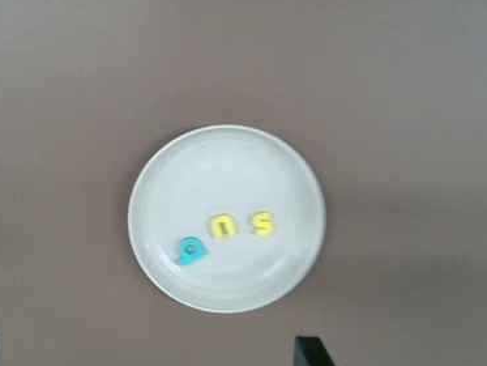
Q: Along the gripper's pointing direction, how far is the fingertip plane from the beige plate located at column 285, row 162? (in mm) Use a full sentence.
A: The axial distance from the jaws to the beige plate located at column 285, row 162 is 355 millimeters.
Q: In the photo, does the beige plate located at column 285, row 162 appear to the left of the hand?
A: No
